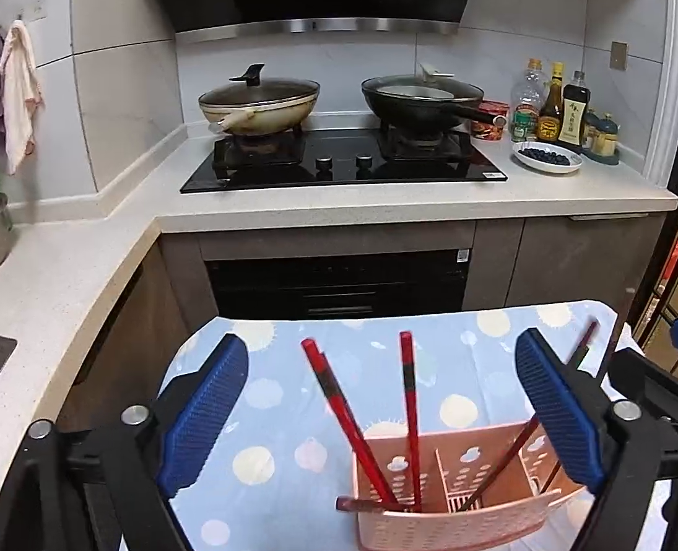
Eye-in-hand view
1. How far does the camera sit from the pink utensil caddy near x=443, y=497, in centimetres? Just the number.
25
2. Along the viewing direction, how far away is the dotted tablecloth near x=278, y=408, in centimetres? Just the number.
43
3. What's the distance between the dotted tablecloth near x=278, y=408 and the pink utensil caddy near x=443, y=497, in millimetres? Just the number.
232
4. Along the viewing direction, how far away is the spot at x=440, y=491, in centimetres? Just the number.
26
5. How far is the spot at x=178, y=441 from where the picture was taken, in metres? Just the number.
0.08
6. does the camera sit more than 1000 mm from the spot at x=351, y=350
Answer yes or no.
No
